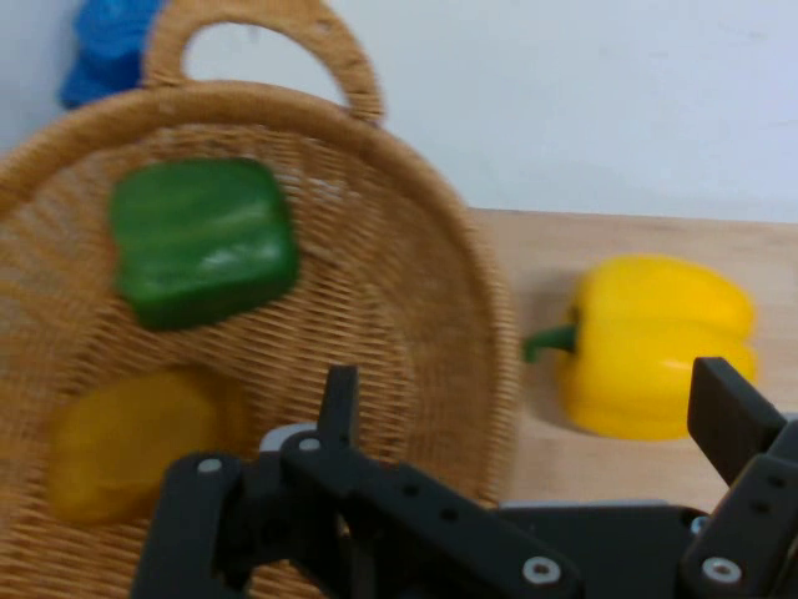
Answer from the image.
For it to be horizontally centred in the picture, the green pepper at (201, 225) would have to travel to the right.
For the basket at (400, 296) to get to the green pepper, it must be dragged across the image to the left.
